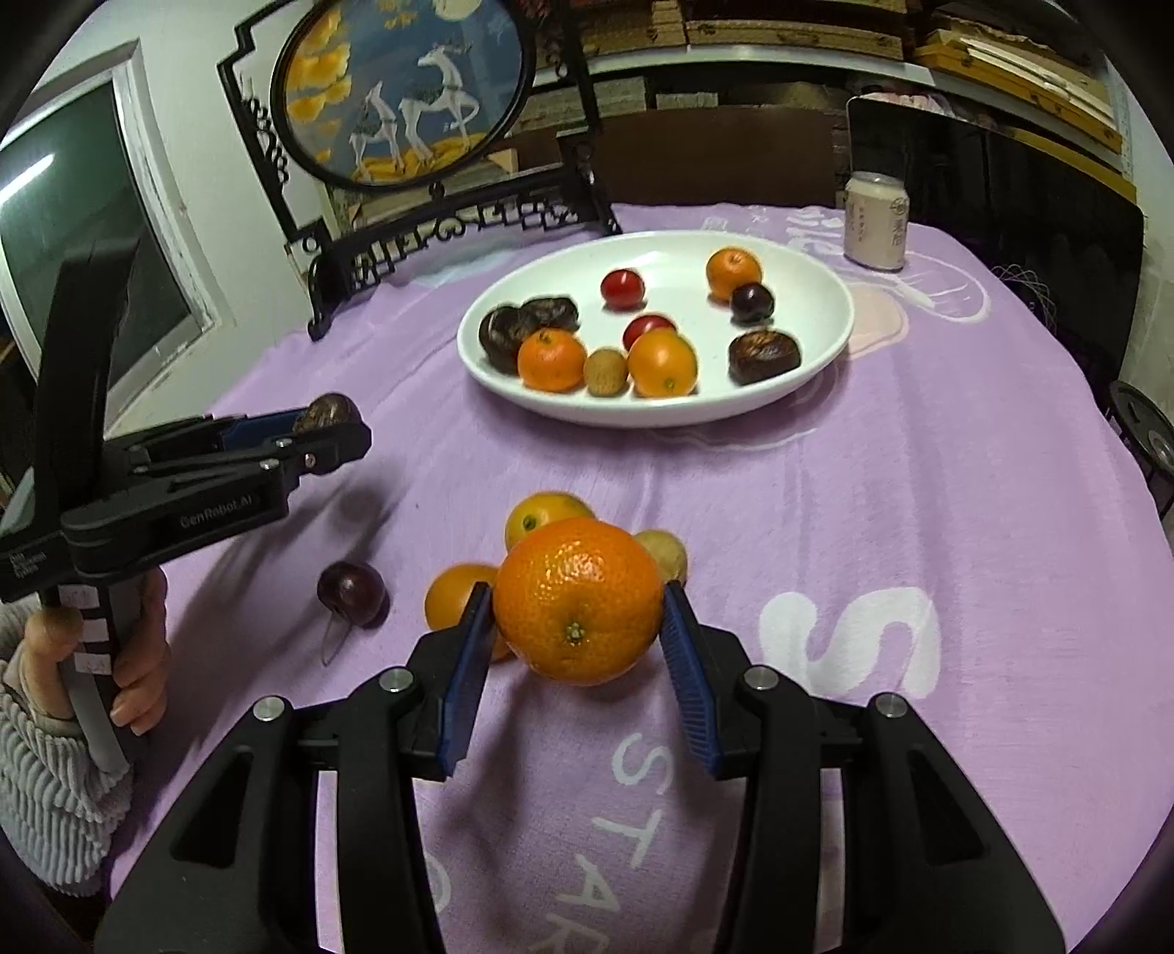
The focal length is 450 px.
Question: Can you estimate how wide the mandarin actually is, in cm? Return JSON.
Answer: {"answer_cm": 4}

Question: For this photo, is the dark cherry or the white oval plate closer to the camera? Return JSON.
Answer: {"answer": "dark cherry"}

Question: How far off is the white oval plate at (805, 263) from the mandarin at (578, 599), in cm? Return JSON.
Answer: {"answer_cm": 30}

